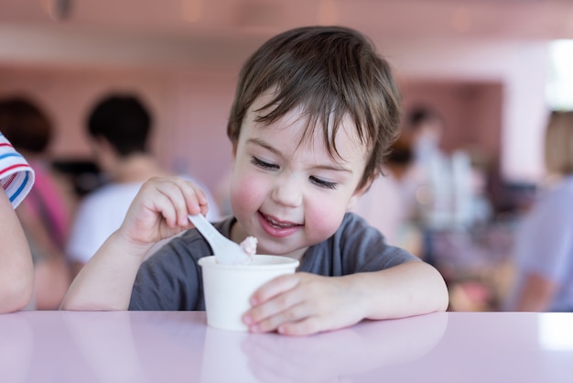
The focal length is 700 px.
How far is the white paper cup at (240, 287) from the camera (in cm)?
70.2
